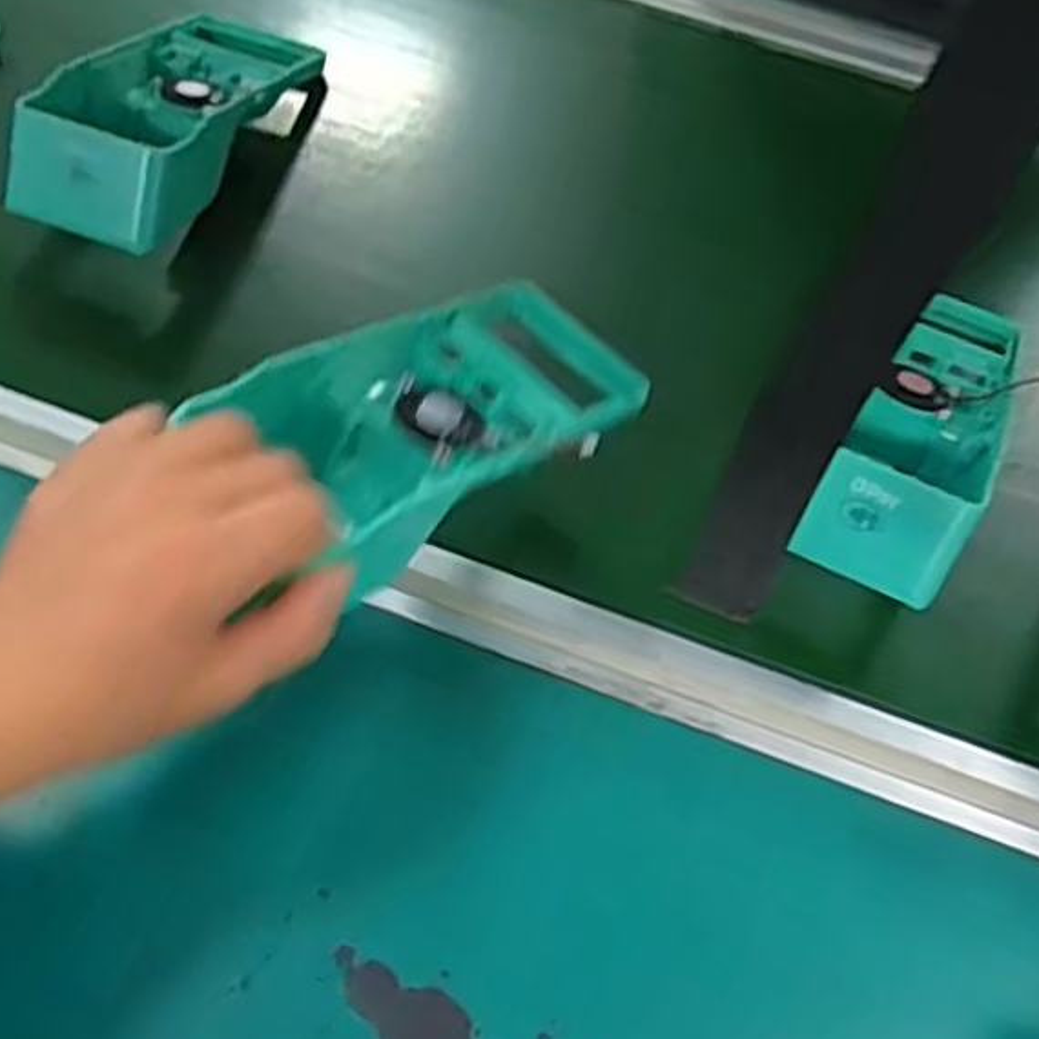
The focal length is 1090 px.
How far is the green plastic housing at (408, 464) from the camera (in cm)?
41.3
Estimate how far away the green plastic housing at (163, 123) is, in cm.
54.4
